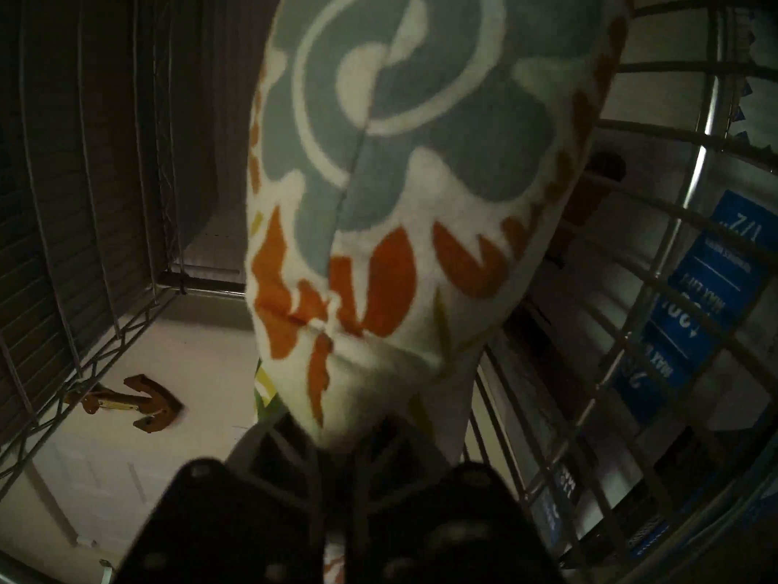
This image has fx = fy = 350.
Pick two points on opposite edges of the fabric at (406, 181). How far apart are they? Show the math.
Physical size ~ 6.6 cm
Opposite edges: (250, 145), (558, 216)
Size in pixels = sqrt((558 - 250)**2 + (216 - 145)**2) = 316 px
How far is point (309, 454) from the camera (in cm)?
8.7
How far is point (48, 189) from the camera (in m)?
0.277
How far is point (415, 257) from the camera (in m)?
0.066
